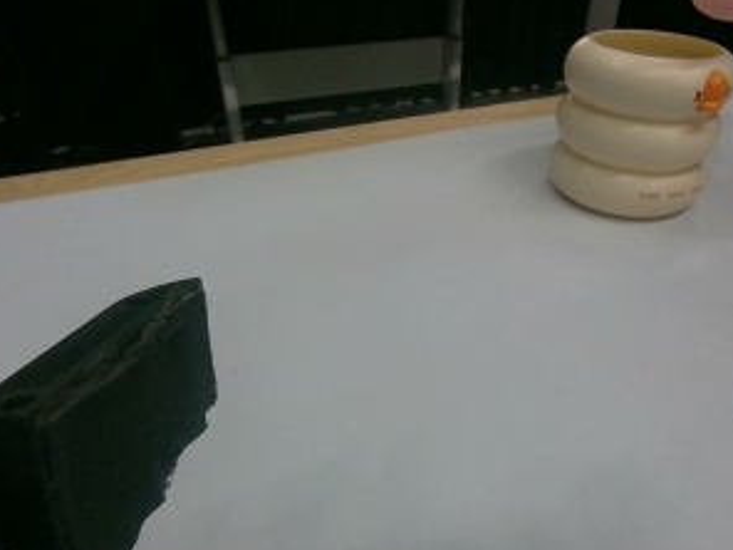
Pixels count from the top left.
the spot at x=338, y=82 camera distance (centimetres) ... 181.7
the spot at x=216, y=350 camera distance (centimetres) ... 25.1
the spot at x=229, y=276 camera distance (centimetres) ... 29.9
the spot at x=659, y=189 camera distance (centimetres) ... 31.5
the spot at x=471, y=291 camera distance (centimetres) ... 27.9
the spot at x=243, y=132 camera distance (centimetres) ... 181.0
